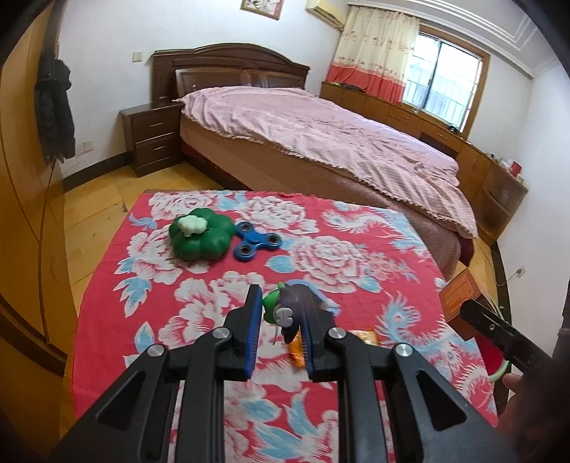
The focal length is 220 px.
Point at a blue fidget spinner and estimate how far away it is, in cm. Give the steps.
Position in the image: (258, 244)
Edge pixels: (241, 240), (281, 242)
Size in the image = sqrt((281 - 241)**2 + (242 - 240)**2) = 40 px
Actual size ~ 5.7 cm
Depth = focal length * actual size / size in the image = 220 * 5.7 / 40 = 31.4 cm
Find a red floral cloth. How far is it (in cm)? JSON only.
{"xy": [356, 256], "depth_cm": 32.9}
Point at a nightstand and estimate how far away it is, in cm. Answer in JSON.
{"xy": [153, 139], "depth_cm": 129.3}
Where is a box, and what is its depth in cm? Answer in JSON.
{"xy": [459, 295], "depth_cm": 14.0}
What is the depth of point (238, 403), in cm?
15.6
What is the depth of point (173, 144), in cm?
144.2
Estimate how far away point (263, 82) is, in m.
1.973
